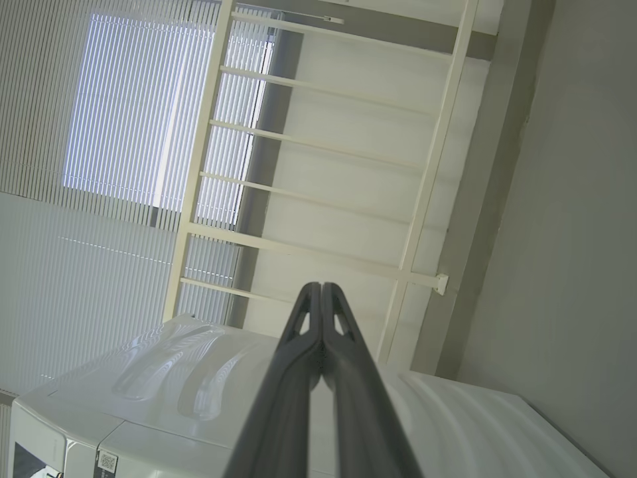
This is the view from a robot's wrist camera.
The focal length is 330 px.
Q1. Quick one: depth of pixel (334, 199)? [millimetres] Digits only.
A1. 1083

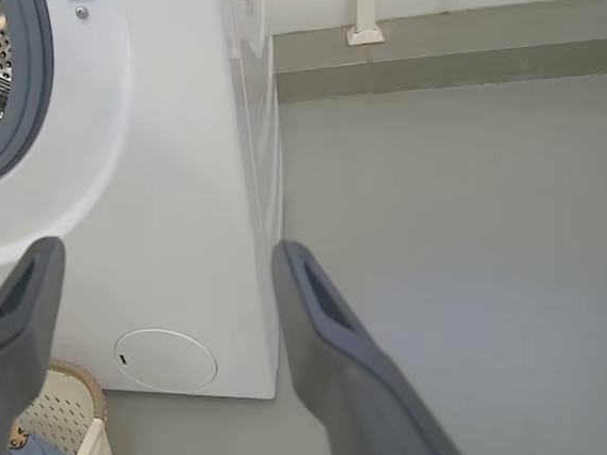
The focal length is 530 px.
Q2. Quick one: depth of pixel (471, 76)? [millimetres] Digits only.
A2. 1134

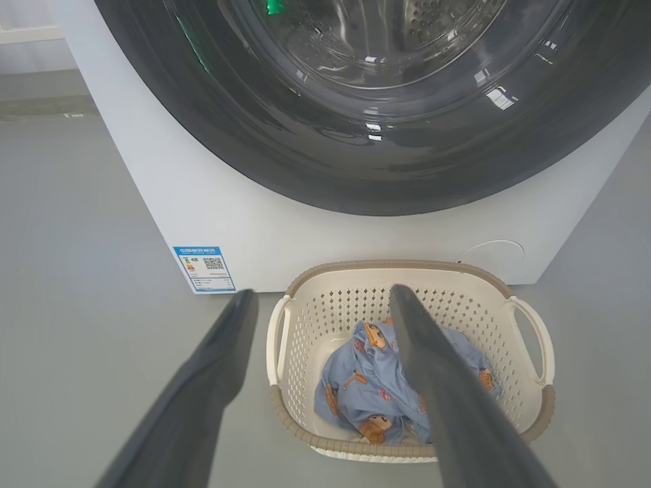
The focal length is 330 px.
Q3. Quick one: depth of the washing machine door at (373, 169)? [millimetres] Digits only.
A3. 352

